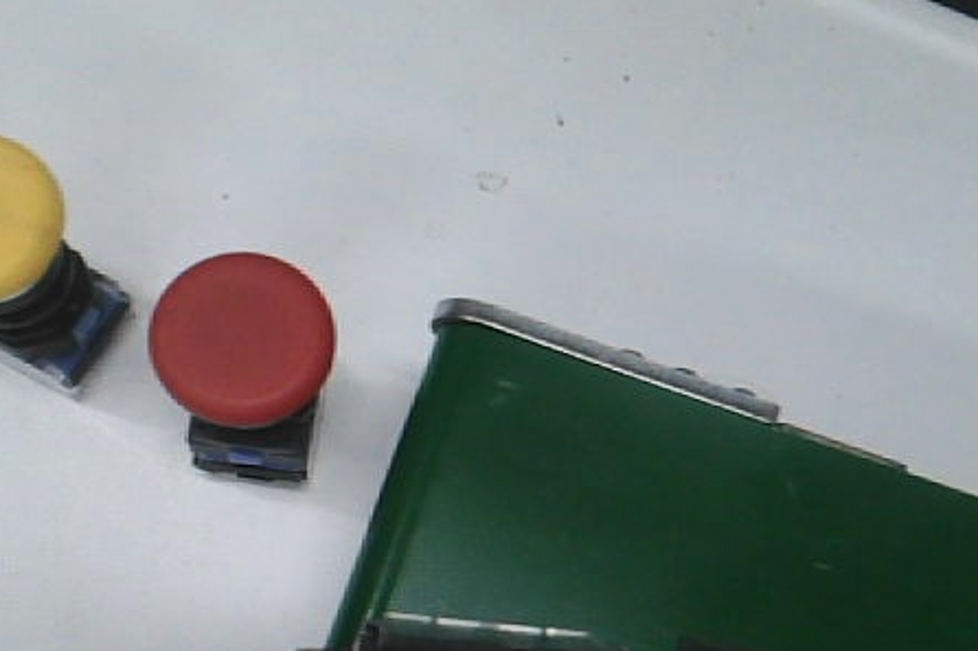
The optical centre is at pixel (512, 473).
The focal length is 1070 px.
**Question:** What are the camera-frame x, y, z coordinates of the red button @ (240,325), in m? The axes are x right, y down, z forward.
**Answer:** (-0.058, -0.031, 0.227)

